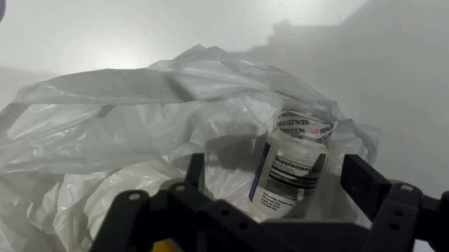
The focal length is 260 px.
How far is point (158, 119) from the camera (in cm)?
18.5
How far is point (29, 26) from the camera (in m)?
0.199
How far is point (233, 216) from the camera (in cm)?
8.9
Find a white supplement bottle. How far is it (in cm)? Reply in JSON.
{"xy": [287, 167], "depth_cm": 17.8}
